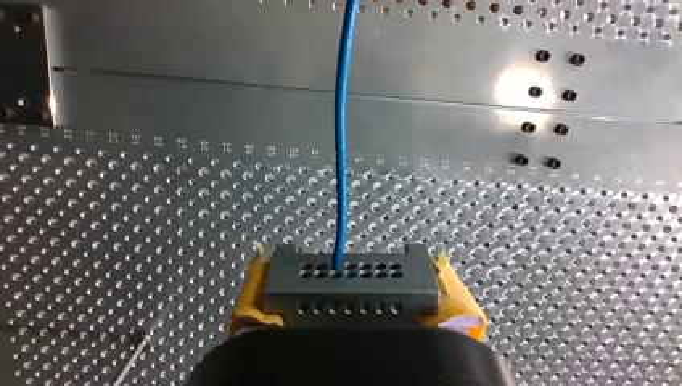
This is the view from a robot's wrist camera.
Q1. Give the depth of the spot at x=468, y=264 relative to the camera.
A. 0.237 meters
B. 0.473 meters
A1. B

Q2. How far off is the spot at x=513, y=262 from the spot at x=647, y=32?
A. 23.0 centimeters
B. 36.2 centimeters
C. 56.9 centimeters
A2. A

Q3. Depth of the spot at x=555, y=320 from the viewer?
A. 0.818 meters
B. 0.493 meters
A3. B

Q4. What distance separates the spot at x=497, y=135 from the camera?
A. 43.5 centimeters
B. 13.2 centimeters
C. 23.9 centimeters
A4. A

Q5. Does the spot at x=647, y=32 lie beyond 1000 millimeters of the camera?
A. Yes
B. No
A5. B

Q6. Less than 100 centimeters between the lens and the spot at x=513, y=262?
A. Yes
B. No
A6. A

